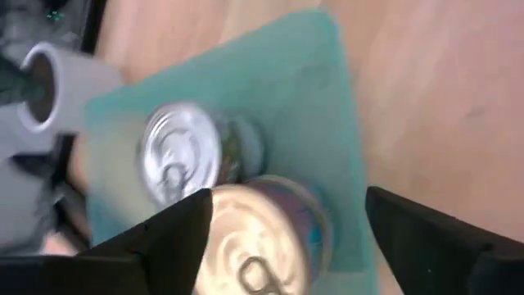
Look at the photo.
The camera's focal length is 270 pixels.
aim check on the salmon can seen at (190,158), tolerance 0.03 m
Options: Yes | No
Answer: No
